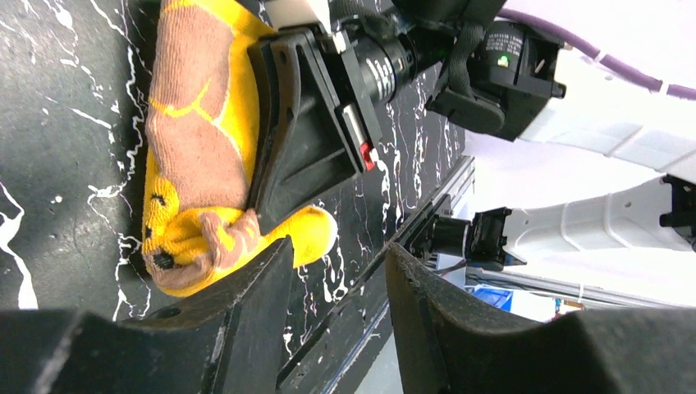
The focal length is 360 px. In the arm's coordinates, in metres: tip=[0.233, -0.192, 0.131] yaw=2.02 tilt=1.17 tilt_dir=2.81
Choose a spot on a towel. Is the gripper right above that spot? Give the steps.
Towel: at (203, 240)
Spot straight below the gripper: (217, 224)
Error right in the picture ≈ -0.005 m
Error up in the picture ≈ -0.008 m
Picture right, in the arm's axes = (cos(yaw), sin(yaw)) = (cos(2.02), sin(2.02)) = (-0.434, 0.901)
Picture up, in the arm's axes = (-sin(yaw), cos(yaw)) = (-0.901, -0.434)
Move = error right · picture right + error up · picture up = -0.005 · (-0.434, 0.901) + (-0.008) · (-0.901, -0.434) = (0.009, -0.001) m
New position = tip + move = (0.233, -0.192) + (0.009, -0.001) = (0.242, -0.193) m
Length of the move = √(0.009² + (-0.001)²) = 0.009 m
Lined up (within 0.02 m)? 0.009 < 0.02, so yes
